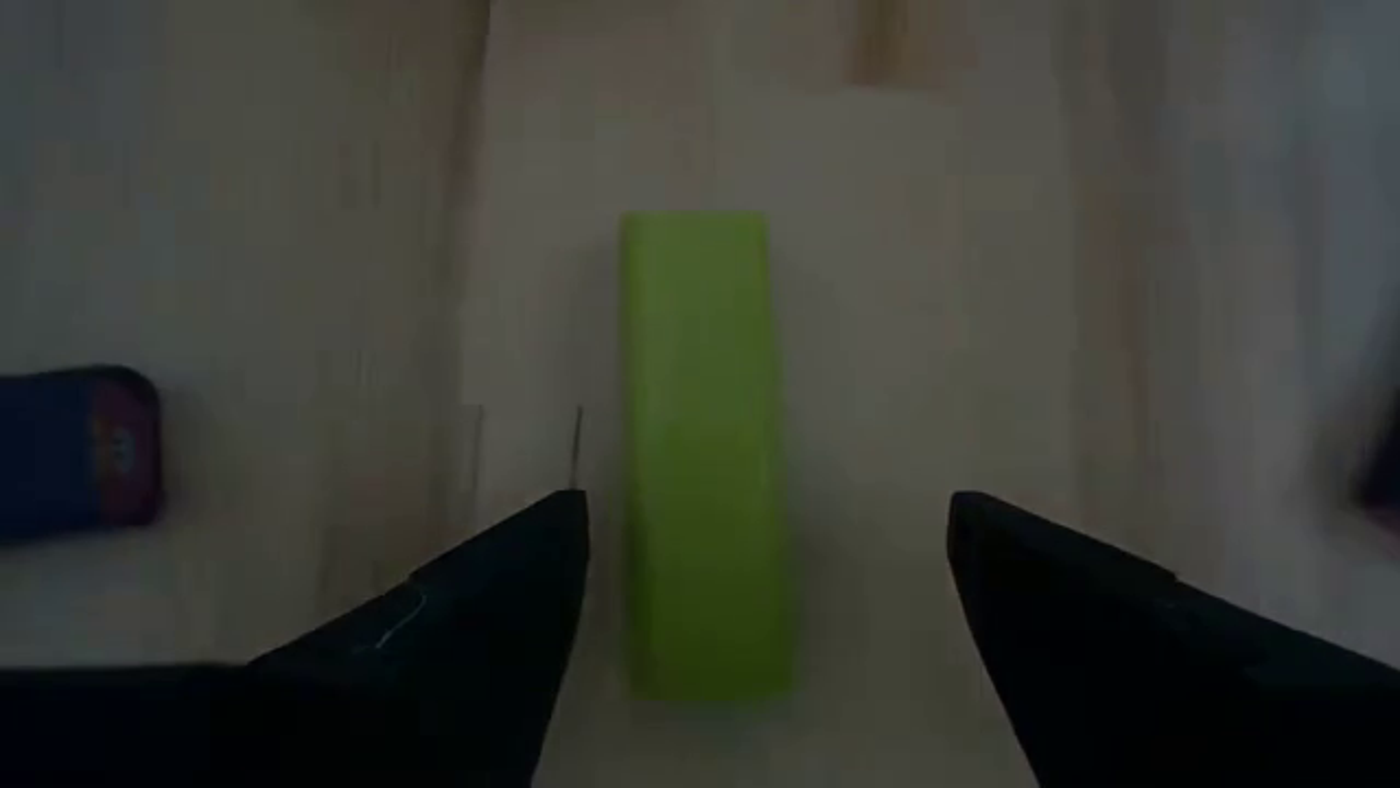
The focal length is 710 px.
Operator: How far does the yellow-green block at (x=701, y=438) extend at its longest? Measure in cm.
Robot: Maybe 7.3 cm.
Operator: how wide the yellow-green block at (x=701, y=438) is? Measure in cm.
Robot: 2.3 cm
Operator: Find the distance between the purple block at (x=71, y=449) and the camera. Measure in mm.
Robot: I'd say 99 mm.
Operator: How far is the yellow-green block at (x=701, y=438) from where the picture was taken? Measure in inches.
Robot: Estimated at 4.2 in.
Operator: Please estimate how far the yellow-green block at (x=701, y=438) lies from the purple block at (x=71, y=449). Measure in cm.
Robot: I get 8.9 cm.
